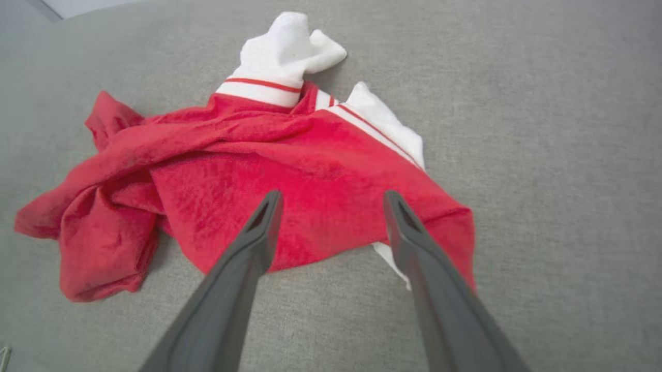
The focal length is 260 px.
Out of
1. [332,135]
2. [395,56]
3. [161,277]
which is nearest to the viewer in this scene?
[332,135]

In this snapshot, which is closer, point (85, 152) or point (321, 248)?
point (321, 248)

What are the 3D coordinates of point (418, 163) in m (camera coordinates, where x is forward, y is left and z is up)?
(0.173, -0.060, 0.013)

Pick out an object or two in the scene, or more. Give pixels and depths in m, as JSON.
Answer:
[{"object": "garment", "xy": [217, 170], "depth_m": 0.171}]

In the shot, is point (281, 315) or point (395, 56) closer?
point (281, 315)

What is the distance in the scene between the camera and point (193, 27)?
31.7 cm

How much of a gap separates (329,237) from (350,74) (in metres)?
0.15

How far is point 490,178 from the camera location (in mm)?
173

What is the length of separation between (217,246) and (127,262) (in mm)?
67

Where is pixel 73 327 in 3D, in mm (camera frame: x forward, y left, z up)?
(189, 206, -116)

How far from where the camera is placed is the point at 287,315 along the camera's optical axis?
16.5 cm

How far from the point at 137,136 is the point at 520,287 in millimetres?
262

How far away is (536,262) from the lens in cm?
14.9

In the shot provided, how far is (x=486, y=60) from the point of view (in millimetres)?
217

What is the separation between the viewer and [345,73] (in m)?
0.23

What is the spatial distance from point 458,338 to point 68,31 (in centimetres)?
67.4

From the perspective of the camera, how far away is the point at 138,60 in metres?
0.30

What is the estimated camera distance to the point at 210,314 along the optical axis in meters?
0.06
